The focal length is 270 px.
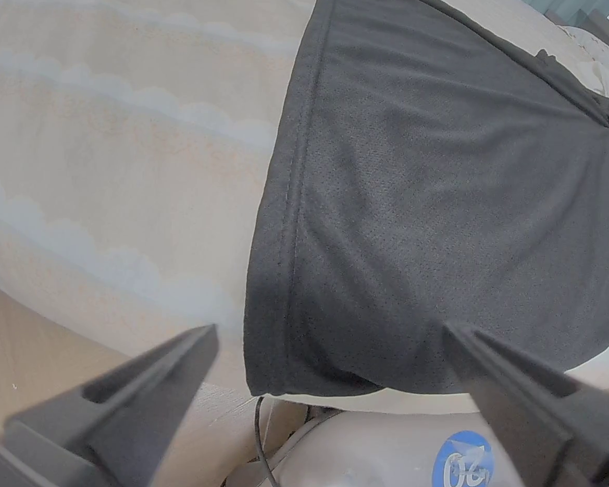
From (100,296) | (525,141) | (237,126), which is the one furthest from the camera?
(525,141)

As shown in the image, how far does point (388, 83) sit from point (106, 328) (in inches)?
7.98

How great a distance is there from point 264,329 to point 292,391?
3.1 cm

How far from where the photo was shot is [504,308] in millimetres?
116

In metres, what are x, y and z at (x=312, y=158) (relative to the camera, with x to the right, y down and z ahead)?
(0.003, -0.039, 0.120)

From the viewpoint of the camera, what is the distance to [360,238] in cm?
11.2

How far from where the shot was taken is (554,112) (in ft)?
0.717

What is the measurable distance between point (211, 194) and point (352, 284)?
2.61 inches

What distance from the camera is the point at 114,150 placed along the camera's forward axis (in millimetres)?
100

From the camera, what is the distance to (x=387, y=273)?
0.360 feet

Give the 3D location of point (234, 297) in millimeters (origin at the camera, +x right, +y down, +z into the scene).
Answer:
(-25, 20, 98)

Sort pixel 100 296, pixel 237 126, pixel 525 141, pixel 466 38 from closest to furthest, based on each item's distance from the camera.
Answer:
pixel 100 296, pixel 237 126, pixel 525 141, pixel 466 38

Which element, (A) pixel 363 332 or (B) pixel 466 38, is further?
(B) pixel 466 38

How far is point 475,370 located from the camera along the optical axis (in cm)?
7.6

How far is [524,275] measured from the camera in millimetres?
125

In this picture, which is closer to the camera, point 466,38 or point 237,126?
point 237,126

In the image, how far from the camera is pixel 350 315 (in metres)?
0.103

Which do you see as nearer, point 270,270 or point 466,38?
point 270,270

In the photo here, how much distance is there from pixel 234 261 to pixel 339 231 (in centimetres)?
4.4

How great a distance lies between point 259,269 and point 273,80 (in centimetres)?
10.3

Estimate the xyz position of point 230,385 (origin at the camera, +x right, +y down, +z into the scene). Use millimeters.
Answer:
(-34, 65, 117)

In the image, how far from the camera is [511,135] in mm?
169

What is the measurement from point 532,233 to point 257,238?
164 mm
